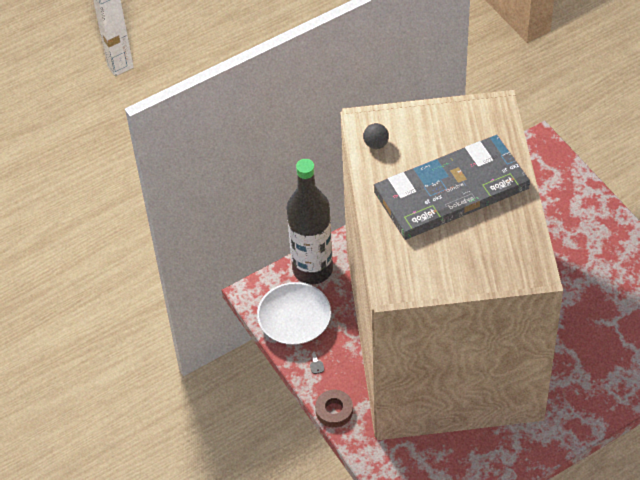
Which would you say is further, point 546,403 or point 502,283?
point 546,403

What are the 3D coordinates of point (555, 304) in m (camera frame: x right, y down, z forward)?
(0.363, 0.099, 2.494)

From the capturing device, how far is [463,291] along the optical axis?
247.2 centimetres

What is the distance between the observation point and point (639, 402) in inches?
110.17

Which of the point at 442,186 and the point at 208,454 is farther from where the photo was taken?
the point at 208,454

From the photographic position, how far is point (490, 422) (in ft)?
9.084

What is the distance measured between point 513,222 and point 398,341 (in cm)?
26.1

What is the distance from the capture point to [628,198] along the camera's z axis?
153.84 inches

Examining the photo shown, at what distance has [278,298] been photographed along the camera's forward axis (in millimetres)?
2937

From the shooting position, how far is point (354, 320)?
2922mm

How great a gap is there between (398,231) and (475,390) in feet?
1.059

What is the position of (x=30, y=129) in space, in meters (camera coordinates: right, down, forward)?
(-0.736, -0.281, 4.111)

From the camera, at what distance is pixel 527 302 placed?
2.481 m

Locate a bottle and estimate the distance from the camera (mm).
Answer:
[309, 228], 2833 mm

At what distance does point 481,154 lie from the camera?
2.600 m

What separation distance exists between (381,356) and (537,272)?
0.924 ft

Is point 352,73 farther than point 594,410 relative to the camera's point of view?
Yes

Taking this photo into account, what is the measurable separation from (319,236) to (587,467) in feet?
3.229
